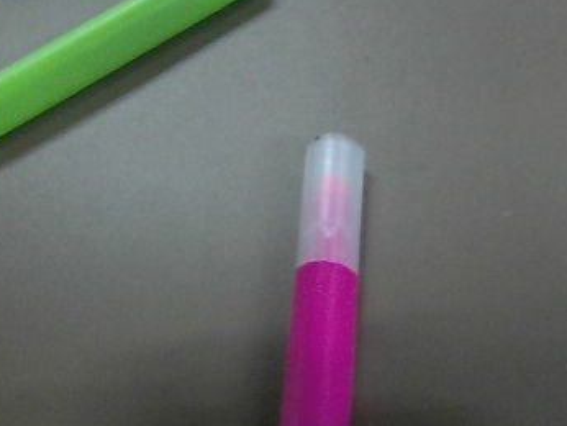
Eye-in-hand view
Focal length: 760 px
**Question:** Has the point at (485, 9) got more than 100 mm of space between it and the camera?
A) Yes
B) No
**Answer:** A

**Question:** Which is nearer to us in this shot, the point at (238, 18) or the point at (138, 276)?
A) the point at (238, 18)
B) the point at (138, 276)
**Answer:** B

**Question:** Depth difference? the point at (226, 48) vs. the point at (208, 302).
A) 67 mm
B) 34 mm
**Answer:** B

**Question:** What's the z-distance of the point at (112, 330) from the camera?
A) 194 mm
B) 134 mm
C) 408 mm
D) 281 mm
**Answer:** A

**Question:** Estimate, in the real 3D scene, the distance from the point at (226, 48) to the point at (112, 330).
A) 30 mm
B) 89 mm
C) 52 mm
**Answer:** B

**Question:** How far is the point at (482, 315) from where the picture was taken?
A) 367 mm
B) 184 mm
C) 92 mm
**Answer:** B

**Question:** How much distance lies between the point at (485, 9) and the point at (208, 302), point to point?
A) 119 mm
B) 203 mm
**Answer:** A

